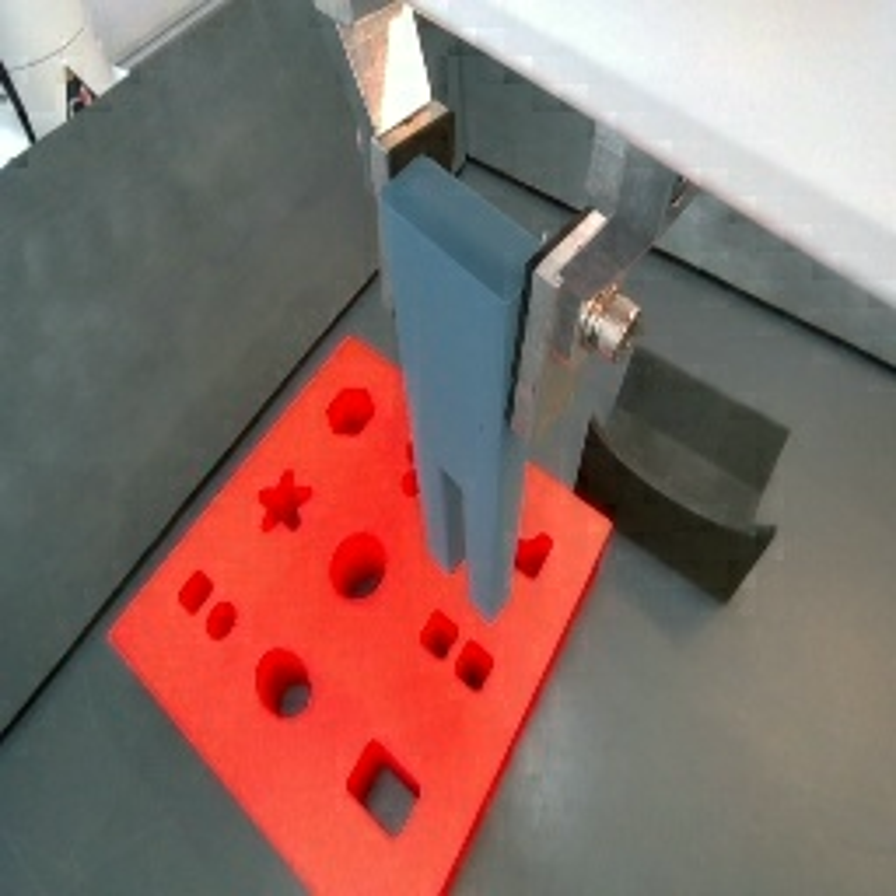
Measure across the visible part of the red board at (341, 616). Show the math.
Physical span ≈ 22.7 cm
Edge pixels: (203, 513), (511, 744)
Span in pixels = √((511 − 203)² + (744 − 513)²) = 385 px
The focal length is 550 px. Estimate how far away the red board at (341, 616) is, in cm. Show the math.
Depth = focal length × physical span / span in pixels = 550 × 22.7 / 385 = 32.4 cm
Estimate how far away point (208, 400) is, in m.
0.436
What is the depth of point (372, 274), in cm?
53.9
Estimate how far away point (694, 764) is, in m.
0.332
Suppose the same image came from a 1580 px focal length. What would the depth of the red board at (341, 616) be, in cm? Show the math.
Depth = focal length × physical span / span in pixels = 1580 × 22.7 / 385 = 93.2 cm
